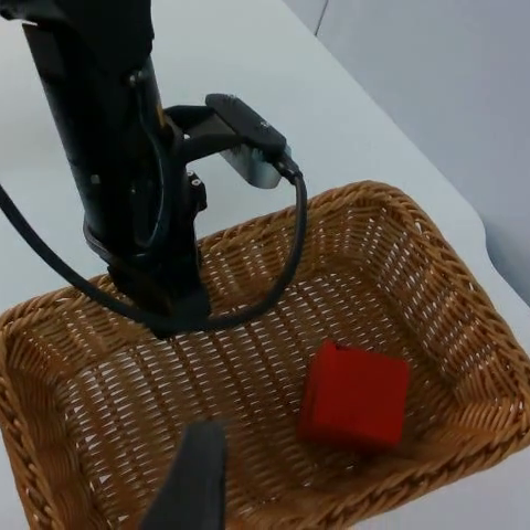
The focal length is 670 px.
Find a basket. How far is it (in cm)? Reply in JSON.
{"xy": [95, 398], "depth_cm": 49.6}
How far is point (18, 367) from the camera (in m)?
0.462
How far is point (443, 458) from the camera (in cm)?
40.8
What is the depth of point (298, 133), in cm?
65.7
